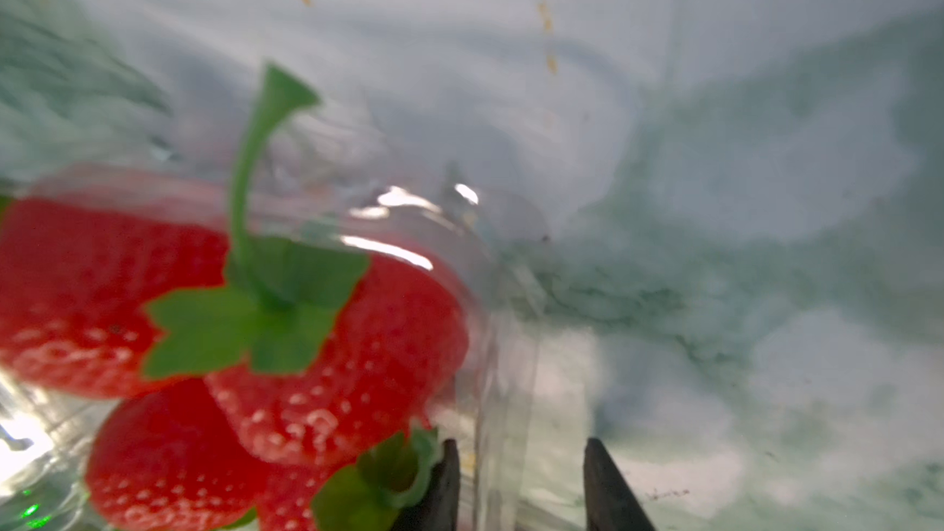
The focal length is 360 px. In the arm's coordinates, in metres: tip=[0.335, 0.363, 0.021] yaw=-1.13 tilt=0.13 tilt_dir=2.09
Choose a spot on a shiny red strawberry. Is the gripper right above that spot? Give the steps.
Shiny red strawberry: pixel (91, 276)
Going straight down, the gripper lands at: (516, 433)
Error right in the image: about -0.072 m
Error up in the image: about 0.057 m
Image right, in the arm's axes = (cos(yaw), sin(yaw)) = (cos(-1.13), sin(-1.13)) = (0.427, -0.904)
Image up, in the arm's axes = (-sin(yaw), cos(yaw)) = (0.904, 0.427)
Move = error right * image right + error up * image up = -0.072 * (0.427, -0.904) + 0.057 * (0.904, 0.427) = (0.021, 0.089) m
Goal = tip + move = (0.335, 0.363) + (0.021, 0.089) = (0.356, 0.452) m
Distance to move = sqrt(0.021^2 + 0.089^2) = 0.091 m
Lined up (within 0.02 m)? 0.091 >= 0.02, so no
